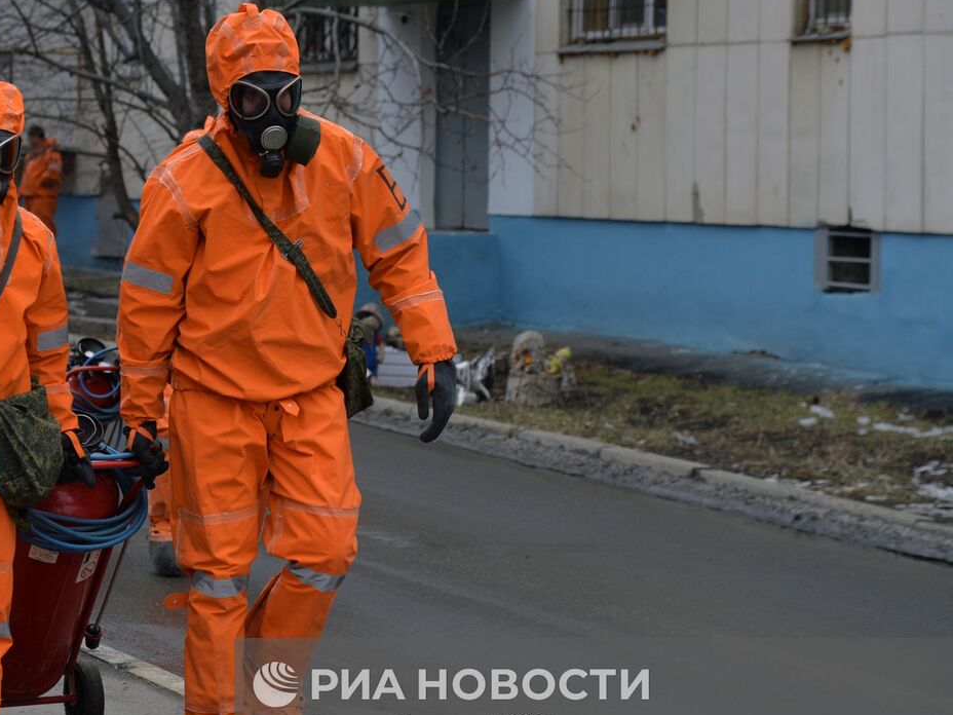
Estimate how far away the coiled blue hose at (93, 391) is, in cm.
745.7
